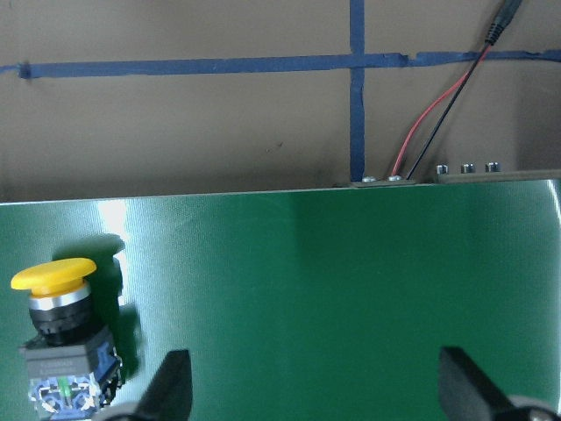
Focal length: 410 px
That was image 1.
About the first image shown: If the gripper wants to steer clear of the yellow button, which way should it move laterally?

right

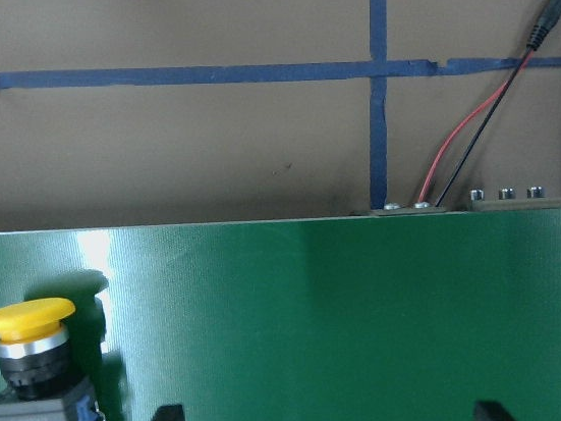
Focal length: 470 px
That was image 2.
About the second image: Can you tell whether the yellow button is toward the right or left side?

left

